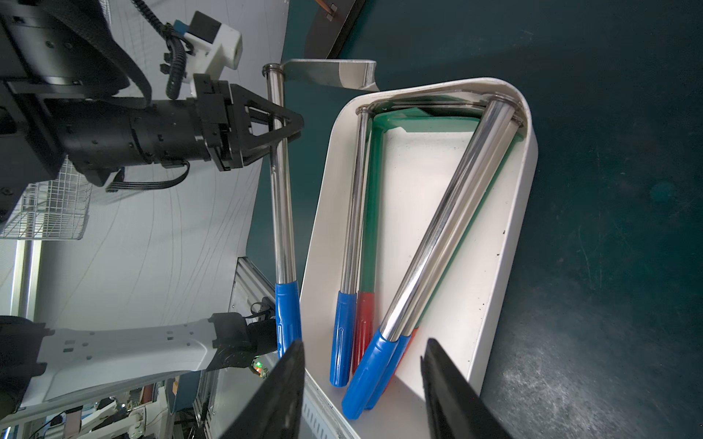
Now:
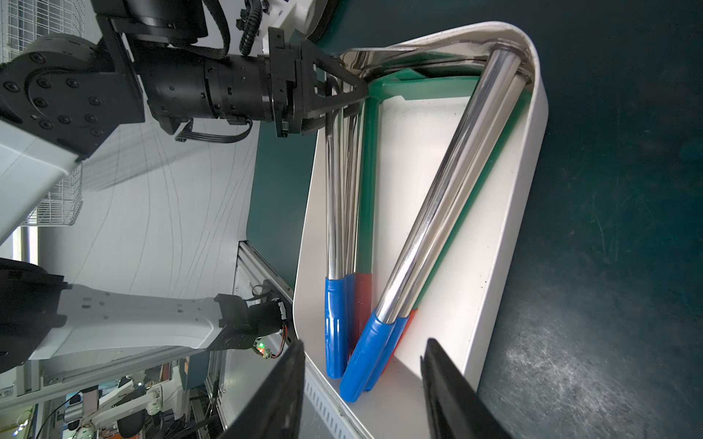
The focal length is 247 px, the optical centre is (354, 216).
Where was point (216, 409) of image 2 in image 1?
[203, 433]
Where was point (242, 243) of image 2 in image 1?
[241, 259]
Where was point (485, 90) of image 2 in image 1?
[483, 134]
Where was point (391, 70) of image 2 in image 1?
[399, 107]
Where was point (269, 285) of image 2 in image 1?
[268, 303]
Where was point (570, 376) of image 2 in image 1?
[563, 396]
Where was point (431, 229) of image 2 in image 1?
[434, 253]
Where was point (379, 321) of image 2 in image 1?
[383, 338]
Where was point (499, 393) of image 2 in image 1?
[497, 412]
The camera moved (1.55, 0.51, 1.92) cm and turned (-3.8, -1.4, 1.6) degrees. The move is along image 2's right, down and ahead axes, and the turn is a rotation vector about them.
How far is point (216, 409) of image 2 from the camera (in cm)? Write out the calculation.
Match in image 1: (203, 433)
Lens distortion: small, but non-square pixels can throw off triangulation
Depth ≈ 82.7 cm
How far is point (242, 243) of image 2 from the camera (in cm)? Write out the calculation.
Match in image 1: (241, 259)
Lens distortion: small
Without the rotation = (241, 259) rotated by (3.8, 1.4, -1.6) degrees = (250, 245)
Parallax in x = 250 - 242 = 8 px, too small to triangulate
Depth ≈ 71.0 cm
